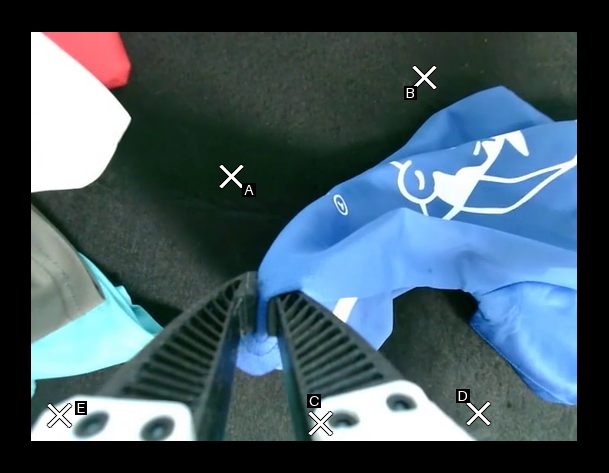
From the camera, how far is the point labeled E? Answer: Around 2.8 in.
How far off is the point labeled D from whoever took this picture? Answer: It's about 9.0 in away.
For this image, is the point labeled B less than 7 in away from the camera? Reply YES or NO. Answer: NO.
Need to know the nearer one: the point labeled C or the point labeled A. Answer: The nearer one is the point labeled C.
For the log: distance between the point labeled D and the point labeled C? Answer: ~7.9 in
